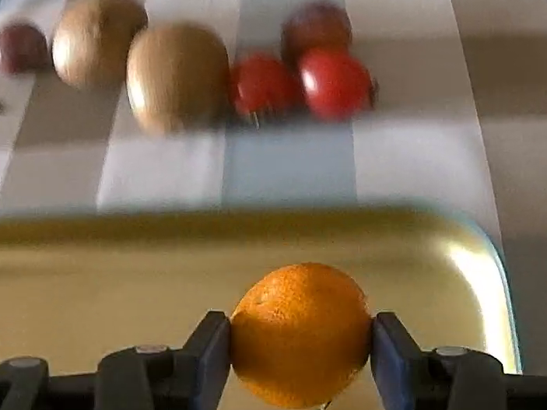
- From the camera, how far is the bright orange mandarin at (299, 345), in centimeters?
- About 13.1 centimeters.
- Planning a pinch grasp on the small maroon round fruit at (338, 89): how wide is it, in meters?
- About 0.032 meters.
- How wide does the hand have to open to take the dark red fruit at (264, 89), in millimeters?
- About 32 millimeters.
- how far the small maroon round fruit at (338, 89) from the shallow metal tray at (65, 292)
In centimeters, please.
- About 15.8 centimeters.
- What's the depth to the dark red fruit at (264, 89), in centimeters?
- About 27.1 centimeters.
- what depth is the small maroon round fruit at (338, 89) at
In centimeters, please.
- About 26.8 centimeters.
